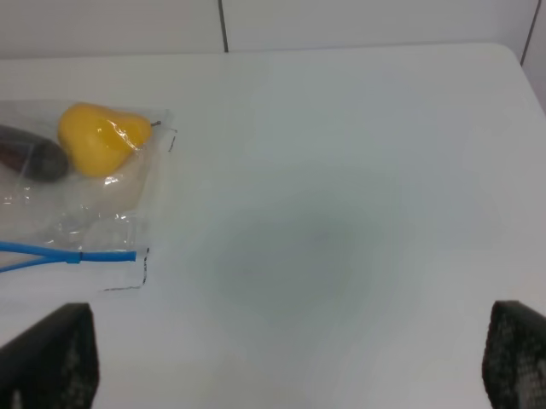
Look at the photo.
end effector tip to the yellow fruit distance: 423 mm.
